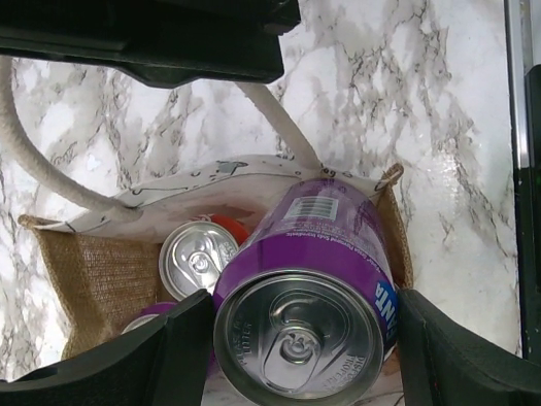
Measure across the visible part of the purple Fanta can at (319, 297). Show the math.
Physical size ≈ 5.8 cm
Opposite edges: (214, 297), (396, 297)
Size in the image = 396 − 214 = 182 px
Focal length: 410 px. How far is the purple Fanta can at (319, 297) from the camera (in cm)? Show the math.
Distance from the camera = focal length × physical size / size in the image = 410 × 5.8 / 182 = 13.1 cm
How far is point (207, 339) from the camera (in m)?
0.131
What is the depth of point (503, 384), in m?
0.063
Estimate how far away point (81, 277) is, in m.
0.242
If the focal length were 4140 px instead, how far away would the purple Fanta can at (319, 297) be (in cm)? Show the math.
Distance from the camera = focal length × physical size / size in the image = 4140 × 5.8 / 182 = 131.9 cm
